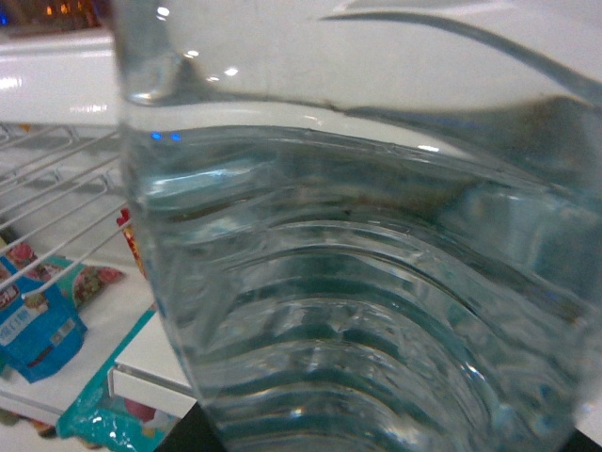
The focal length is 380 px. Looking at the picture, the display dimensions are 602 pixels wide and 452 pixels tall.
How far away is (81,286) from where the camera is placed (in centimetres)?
77.9

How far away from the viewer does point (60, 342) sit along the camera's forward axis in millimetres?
666

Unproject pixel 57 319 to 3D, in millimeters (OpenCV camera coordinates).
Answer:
(-442, 151, 667)

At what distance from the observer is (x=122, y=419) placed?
1.774 ft

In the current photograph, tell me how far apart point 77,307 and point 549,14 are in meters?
0.878

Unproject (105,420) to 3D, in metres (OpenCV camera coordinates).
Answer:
(-0.292, 0.270, 0.545)

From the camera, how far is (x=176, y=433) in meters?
0.084

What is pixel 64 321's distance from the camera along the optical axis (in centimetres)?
67.8

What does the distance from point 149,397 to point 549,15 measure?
1.344ft

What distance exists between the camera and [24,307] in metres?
0.619

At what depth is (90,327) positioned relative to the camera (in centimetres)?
72.7

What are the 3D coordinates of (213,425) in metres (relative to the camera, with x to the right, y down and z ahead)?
(-0.020, 0.040, 0.079)

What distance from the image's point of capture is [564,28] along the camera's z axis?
0.093 m

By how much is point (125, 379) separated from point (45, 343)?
0.382 m

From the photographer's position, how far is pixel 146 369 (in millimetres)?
376

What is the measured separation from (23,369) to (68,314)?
0.347 ft
